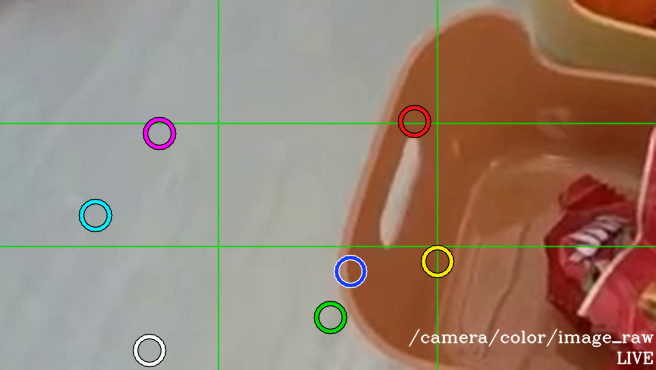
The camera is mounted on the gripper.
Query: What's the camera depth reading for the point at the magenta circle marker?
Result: Approx. 312 mm.
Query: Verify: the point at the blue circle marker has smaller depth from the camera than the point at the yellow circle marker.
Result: Yes.
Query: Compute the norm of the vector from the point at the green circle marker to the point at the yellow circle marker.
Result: Approx. 40 mm.
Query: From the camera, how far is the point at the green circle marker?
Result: Approx. 258 mm.
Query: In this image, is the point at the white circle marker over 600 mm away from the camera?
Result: No.
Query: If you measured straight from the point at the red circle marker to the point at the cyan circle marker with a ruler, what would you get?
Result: Approx. 127 mm.
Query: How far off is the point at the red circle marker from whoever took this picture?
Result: Approx. 228 mm.
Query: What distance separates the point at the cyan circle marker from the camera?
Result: Approx. 301 mm.
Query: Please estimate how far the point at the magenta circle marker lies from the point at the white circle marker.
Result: Approx. 81 mm.
